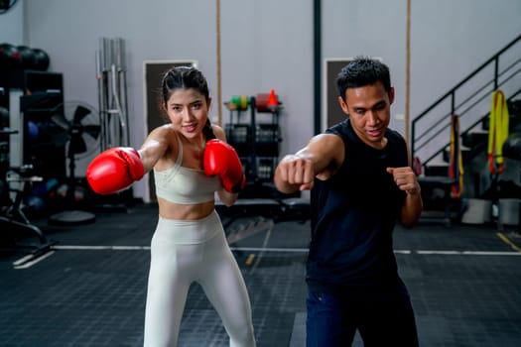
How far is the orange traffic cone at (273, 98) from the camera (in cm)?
751.2
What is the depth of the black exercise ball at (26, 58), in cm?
783.6
